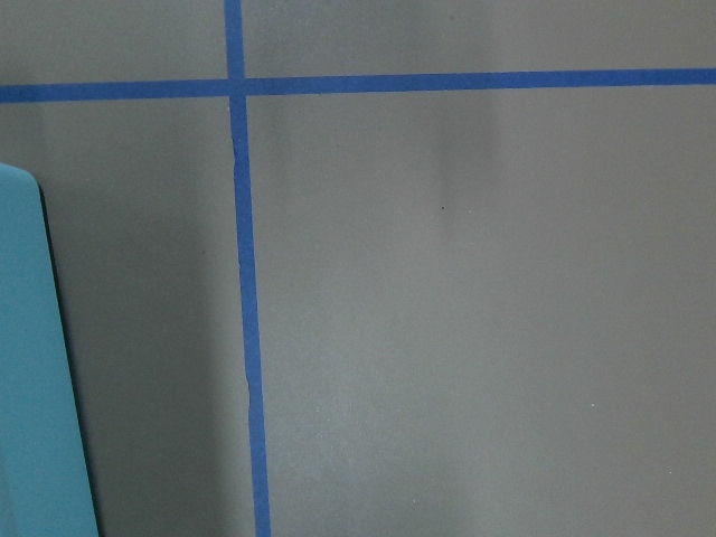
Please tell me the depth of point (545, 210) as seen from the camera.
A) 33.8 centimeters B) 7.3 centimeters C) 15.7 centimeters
A
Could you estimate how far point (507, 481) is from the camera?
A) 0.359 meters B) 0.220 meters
A
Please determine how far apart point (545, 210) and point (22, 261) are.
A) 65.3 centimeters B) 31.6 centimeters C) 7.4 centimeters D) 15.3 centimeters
B
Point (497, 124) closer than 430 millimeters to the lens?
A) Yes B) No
A
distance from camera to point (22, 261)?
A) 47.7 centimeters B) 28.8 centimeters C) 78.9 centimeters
B
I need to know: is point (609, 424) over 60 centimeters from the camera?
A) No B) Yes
A
